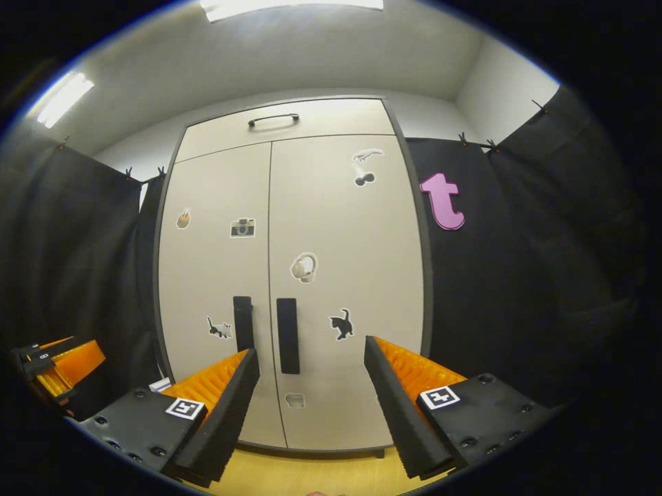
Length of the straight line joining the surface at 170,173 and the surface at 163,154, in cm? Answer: Around 144.1 centimetres.
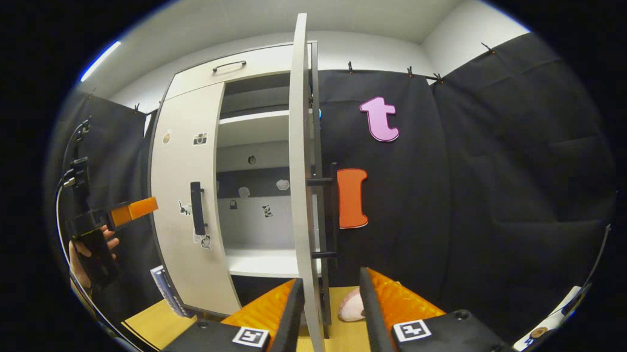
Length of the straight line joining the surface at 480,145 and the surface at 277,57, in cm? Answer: Around 64.1 centimetres.
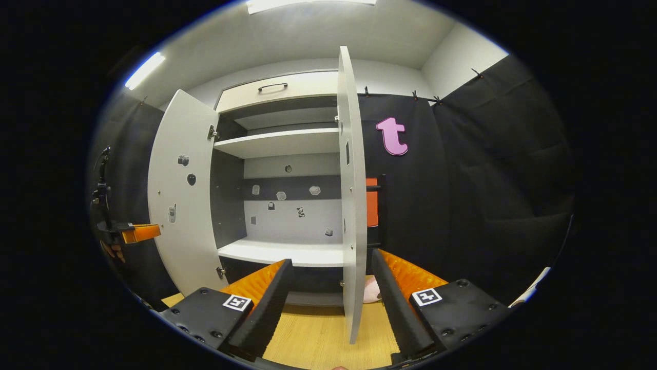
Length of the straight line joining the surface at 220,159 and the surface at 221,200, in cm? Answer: Around 13.3 centimetres.
